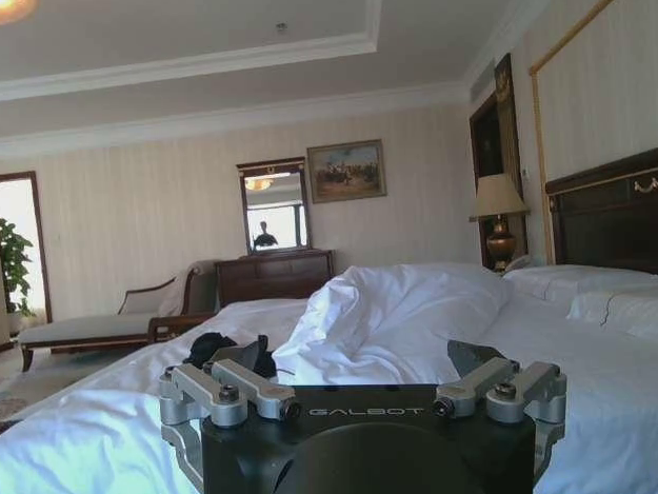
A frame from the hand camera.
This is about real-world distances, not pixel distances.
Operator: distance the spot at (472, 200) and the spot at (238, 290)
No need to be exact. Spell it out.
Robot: Two hundred fifty-six centimetres.
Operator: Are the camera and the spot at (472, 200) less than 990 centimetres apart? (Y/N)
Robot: Y.
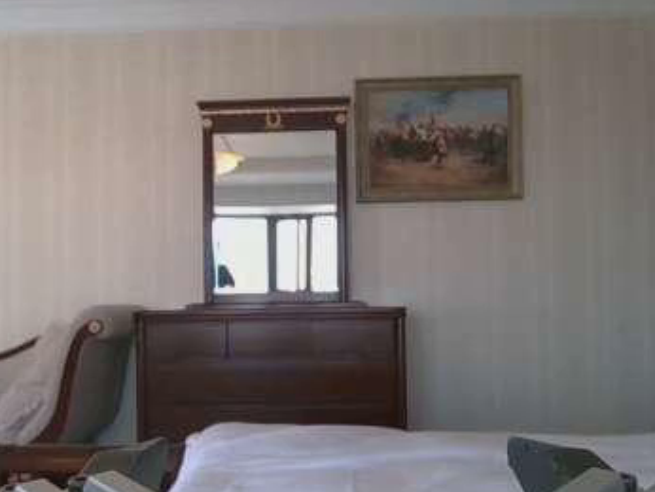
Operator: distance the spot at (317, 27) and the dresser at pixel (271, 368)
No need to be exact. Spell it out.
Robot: One hundred seventy centimetres.
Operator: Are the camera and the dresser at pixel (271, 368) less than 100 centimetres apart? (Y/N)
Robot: N.
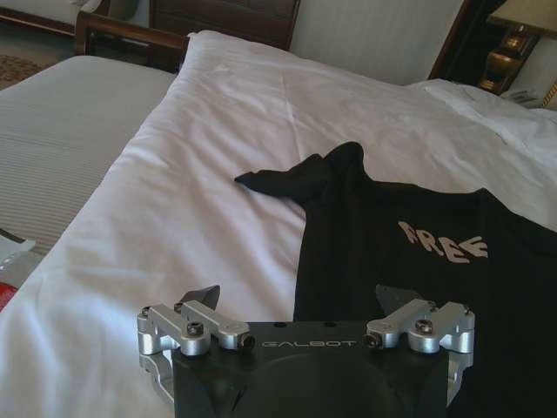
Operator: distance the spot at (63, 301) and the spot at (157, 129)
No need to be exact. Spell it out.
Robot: Thirty-nine centimetres.
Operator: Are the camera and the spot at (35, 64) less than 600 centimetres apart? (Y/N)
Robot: Y.
